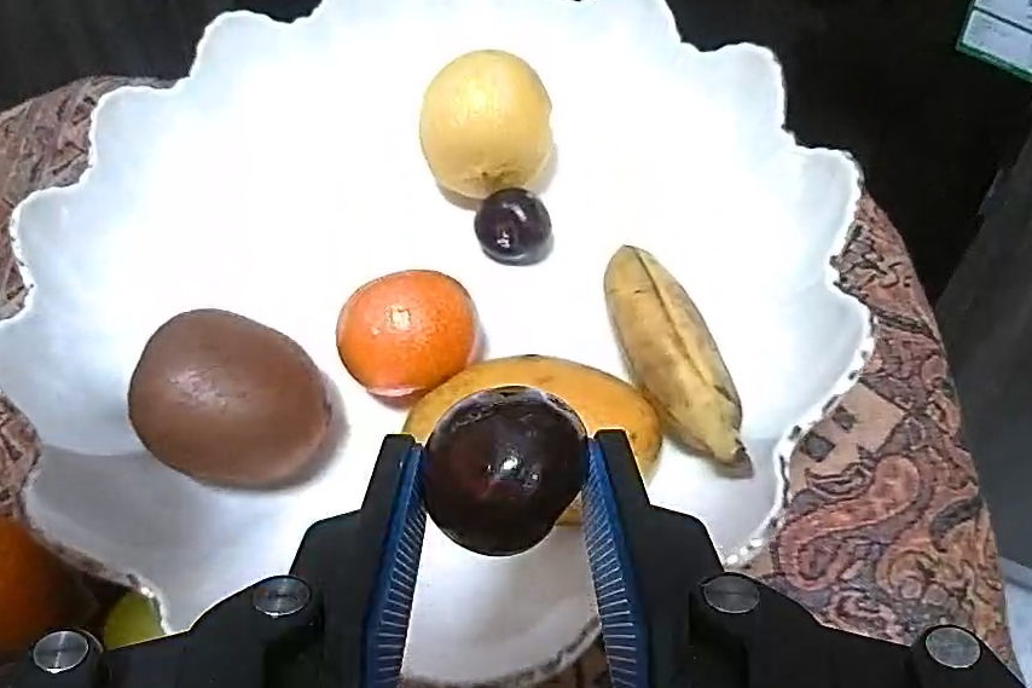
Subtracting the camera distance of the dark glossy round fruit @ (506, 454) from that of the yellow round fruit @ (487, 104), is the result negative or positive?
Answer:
positive
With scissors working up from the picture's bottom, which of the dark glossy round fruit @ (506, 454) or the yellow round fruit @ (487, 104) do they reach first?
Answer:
the dark glossy round fruit
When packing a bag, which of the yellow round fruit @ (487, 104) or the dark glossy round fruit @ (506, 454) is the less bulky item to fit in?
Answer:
the dark glossy round fruit
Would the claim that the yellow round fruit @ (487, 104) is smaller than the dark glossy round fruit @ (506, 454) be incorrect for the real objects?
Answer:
yes
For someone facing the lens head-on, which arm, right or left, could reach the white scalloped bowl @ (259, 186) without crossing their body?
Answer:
right
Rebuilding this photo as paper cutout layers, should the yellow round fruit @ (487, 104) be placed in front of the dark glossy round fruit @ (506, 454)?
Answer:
no
